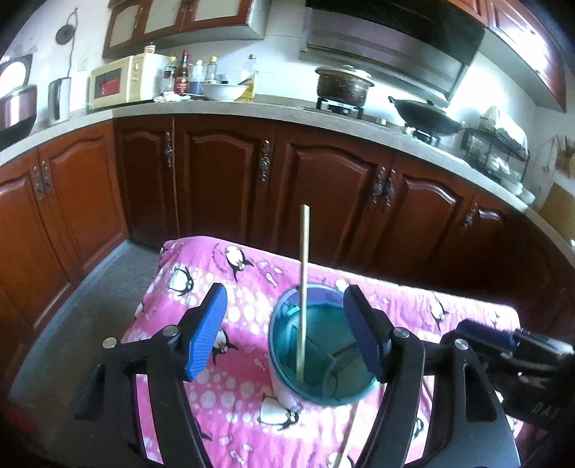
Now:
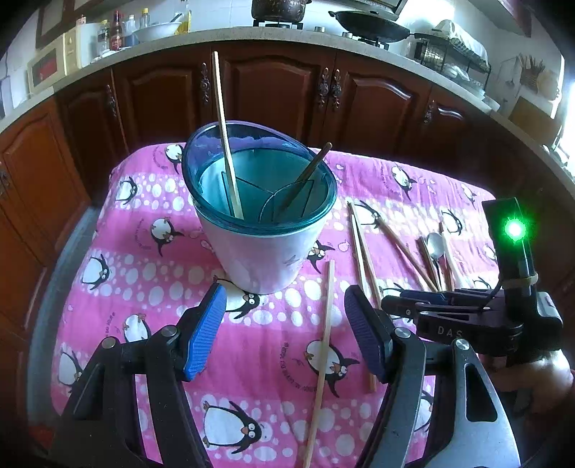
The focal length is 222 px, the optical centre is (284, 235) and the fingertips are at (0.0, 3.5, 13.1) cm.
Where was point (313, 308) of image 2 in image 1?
[340, 429]
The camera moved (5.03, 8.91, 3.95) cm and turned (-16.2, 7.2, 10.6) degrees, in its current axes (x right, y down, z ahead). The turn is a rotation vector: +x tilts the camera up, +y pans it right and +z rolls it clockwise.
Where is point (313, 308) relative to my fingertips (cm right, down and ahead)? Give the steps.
Match in image 1: (340, 429)
Lens distortion: too large to triangulate
Estimated depth ≈ 22.2 cm
Right of the camera ≈ 3.0 cm
Down from the camera ≈ 7.6 cm
From the fingertips = (right, down, depth) − fingertips = (3.0, 7.6, 22.2) − (0.0, 3.5, 13.1) = (3.0, 4.1, 9.1) cm
Would the fingertips close on that exact spot? no
